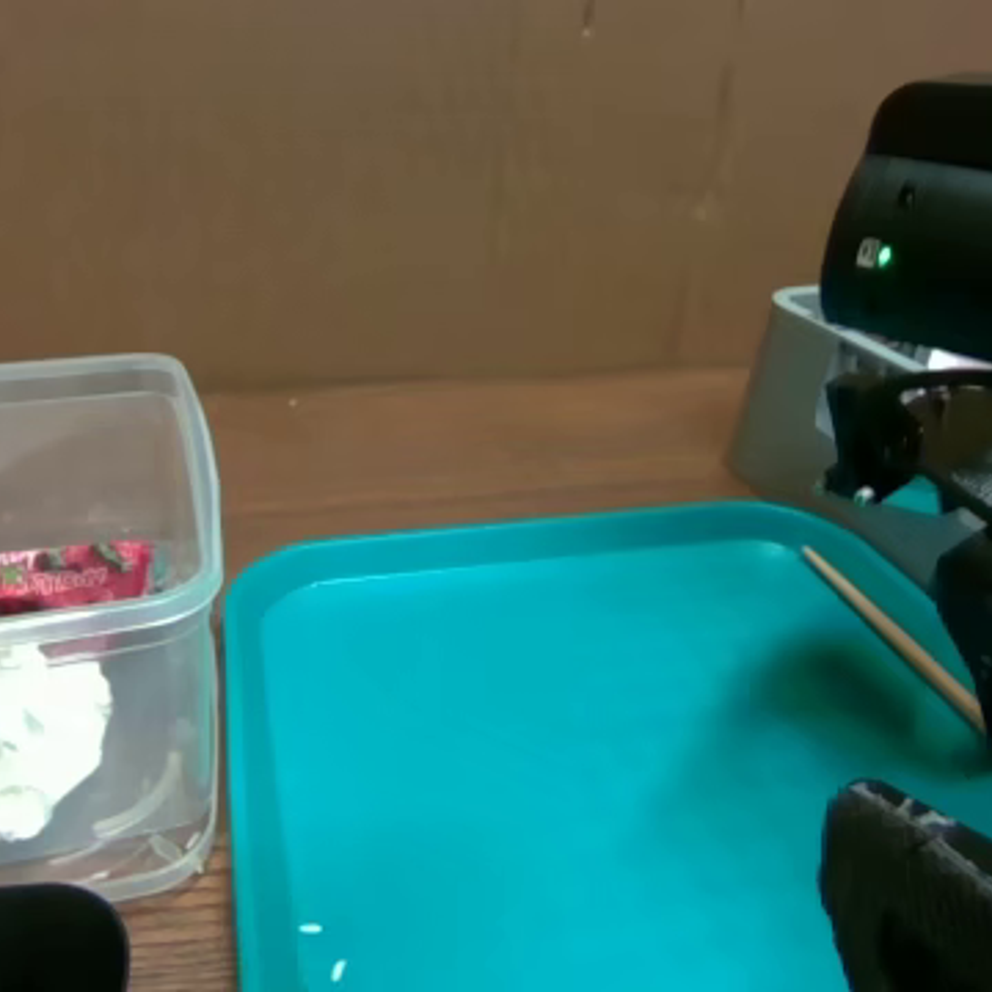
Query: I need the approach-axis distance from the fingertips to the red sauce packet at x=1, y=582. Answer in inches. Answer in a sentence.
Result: The approach depth from the fingertips to the red sauce packet at x=1, y=582 is about 8.7 inches.
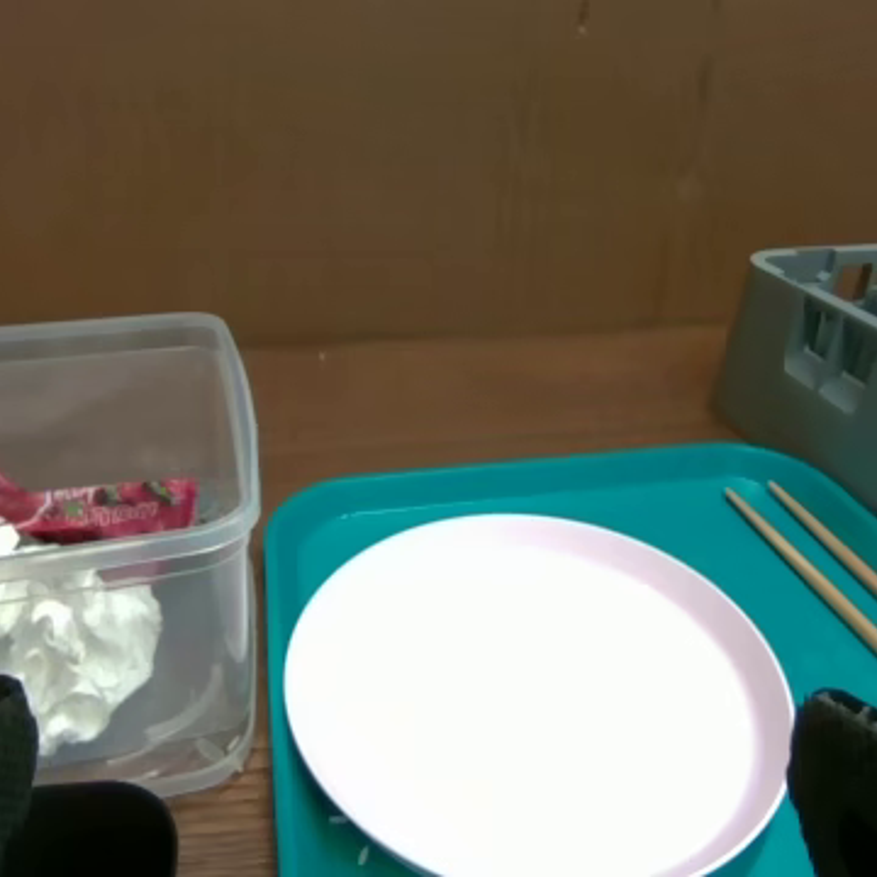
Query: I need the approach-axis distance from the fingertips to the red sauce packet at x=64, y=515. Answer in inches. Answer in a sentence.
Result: The approach depth from the fingertips to the red sauce packet at x=64, y=515 is about 8.7 inches.
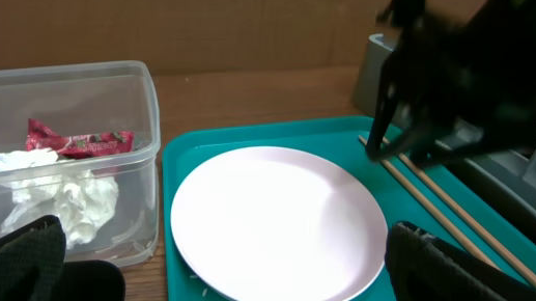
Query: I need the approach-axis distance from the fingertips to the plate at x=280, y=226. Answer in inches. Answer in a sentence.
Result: The approach depth from the fingertips to the plate at x=280, y=226 is about 6.2 inches.
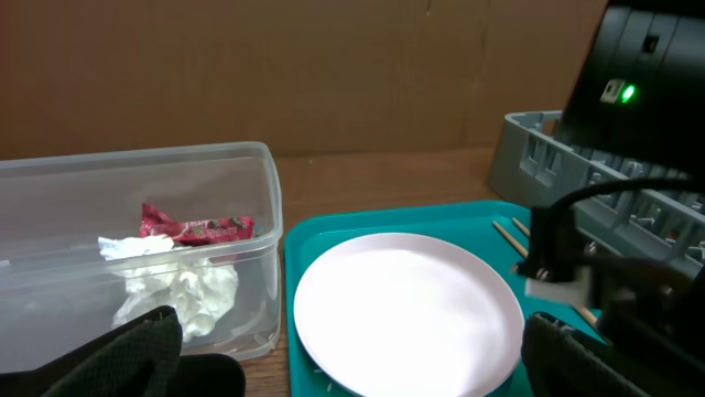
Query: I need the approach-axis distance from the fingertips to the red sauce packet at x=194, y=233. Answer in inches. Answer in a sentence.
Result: The approach depth from the fingertips to the red sauce packet at x=194, y=233 is about 8.7 inches.
